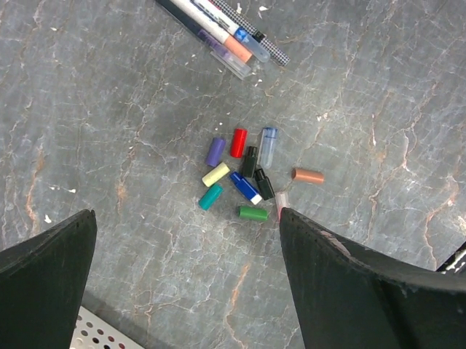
Prompt: how much left or right till im lined up with the teal cap at (207,199)
Measure in cm.
Response: right 2.2 centimetres

Prompt: With 8 centimetres more along my pointing direction, would I still be short of the teal cap at (207,199)? (Y/N)
Response: Y

Prompt: What advance is still needed to bring the fingertips level with the purple cap at (216,148) (cm)?
Response: 15.4 centimetres

Prompt: Is the purple cap at (216,148) leftward or rightward of the gripper?
Response: right

Prompt: Quick one: lateral offset from the jaws to the pen at (210,23) (cm)?
Response: right 2.4 centimetres

Prompt: How much more must the gripper move forward for its fingers to be level with the pen at (210,23) (cm)?
Response: 24.4 centimetres

